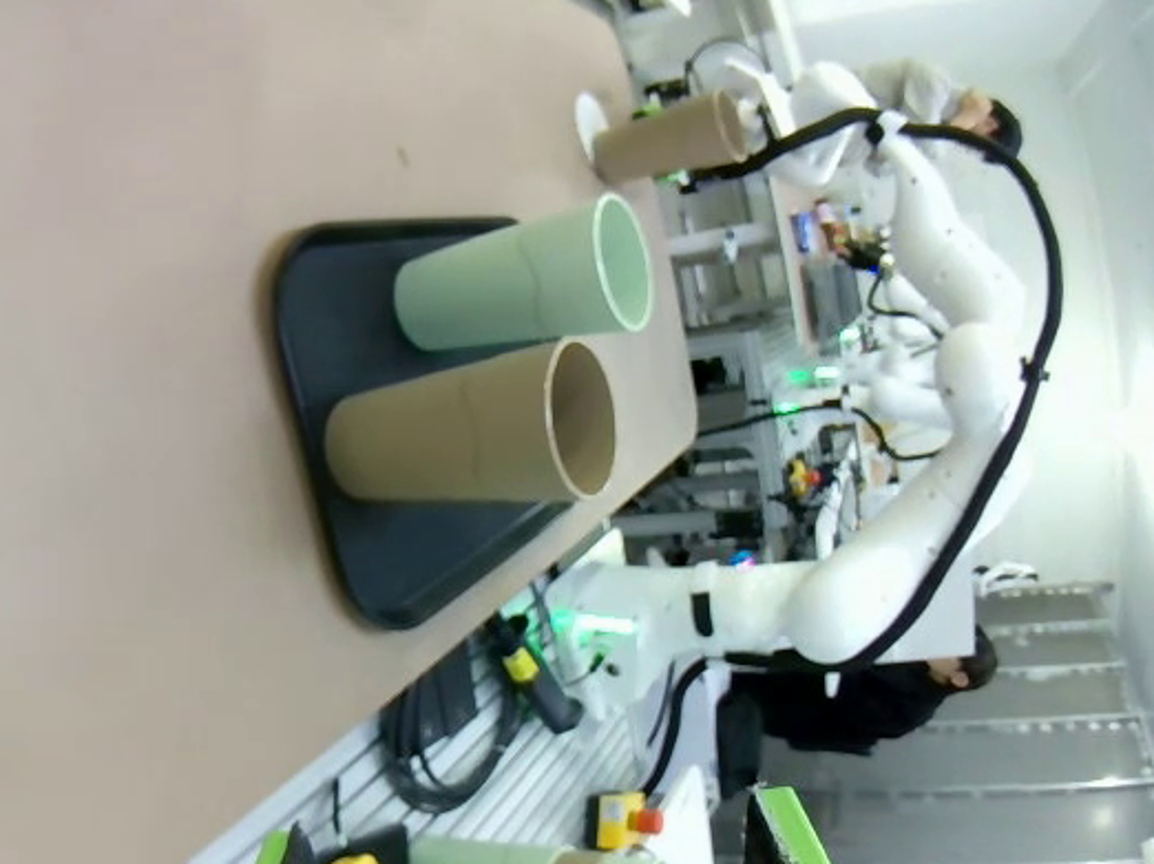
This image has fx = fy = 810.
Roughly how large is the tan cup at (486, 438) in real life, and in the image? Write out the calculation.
Physical size ~ 16.8 cm
Opposite edges: (332, 474), (612, 410)
Size in pixels = sqrt((612 - 332)**2 + (474 - 410)**2) = 287 px
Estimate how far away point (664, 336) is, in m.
0.999
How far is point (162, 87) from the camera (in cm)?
37.0
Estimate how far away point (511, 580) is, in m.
0.651
